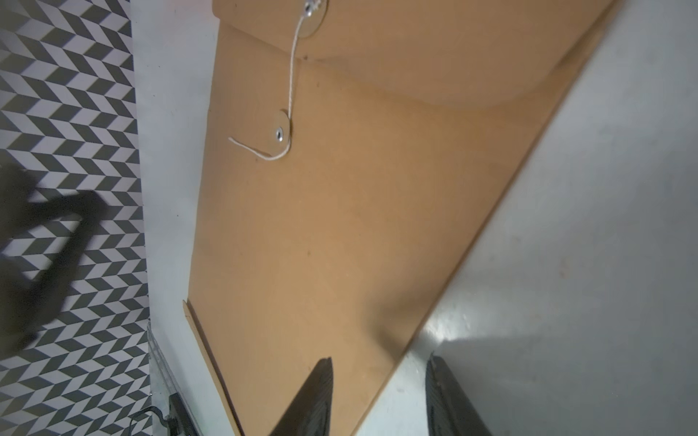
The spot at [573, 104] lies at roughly 0.064 m from the camera.
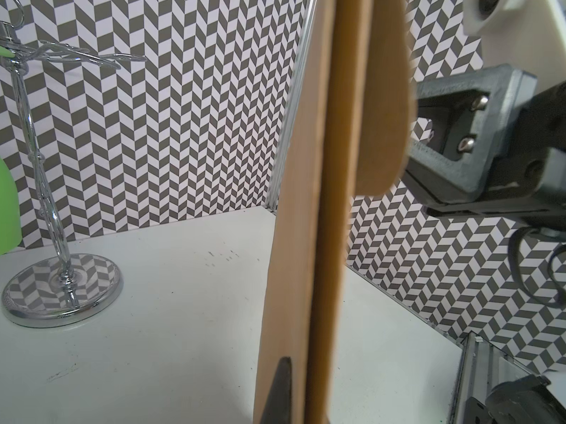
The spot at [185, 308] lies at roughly 0.422 m from the camera.
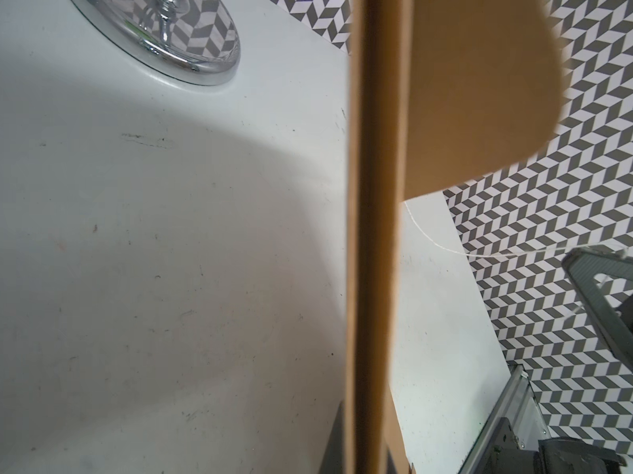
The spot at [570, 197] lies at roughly 0.514 m from the camera.
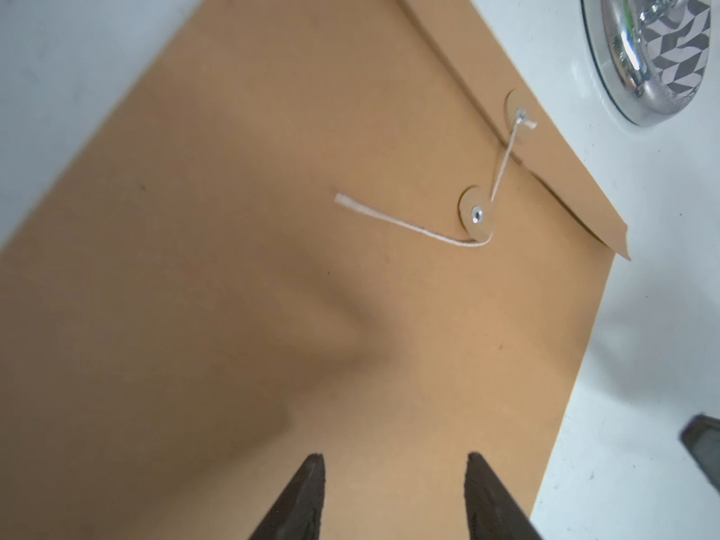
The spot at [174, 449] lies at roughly 0.098 m from the camera.
